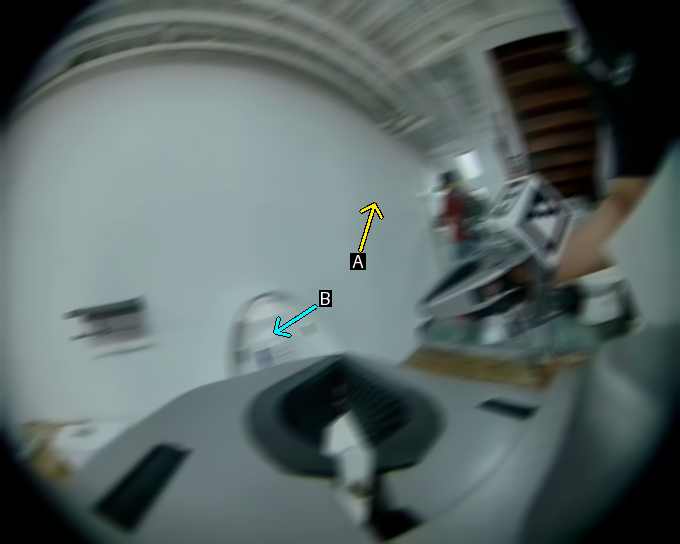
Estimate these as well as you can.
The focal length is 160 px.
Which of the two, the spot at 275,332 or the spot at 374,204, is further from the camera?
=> The spot at 374,204
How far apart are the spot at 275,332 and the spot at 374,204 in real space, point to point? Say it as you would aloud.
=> Forty-one inches
